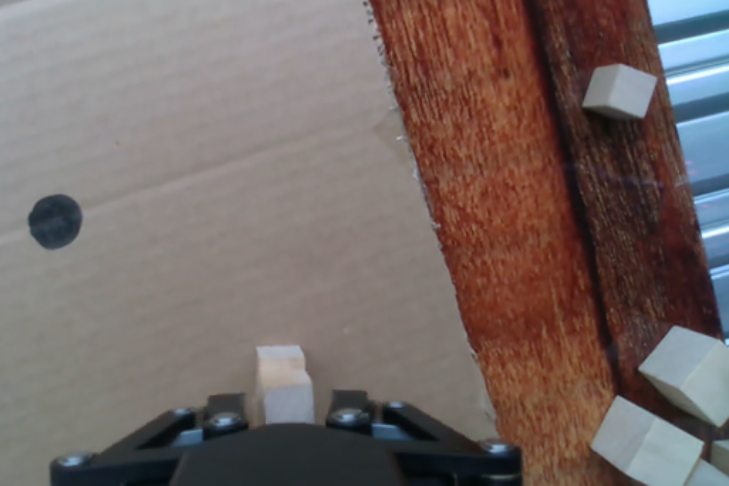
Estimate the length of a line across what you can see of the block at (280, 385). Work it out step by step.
Real size ≈ 2.3 cm
Opposite edges: (256, 385), (311, 385)
Size in pixels = 311 - 256 = 55 px
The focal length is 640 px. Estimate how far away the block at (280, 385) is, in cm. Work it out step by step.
Depth = focal length × real size / size in pixels = 640 × 2.3 / 55 = 26.8 cm
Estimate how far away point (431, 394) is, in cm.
30.4
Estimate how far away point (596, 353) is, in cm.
32.1
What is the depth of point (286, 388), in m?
0.25
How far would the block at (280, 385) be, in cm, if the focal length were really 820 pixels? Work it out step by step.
Depth = focal length × real size / size in pixels = 820 × 2.3 / 55 = 34.3 cm
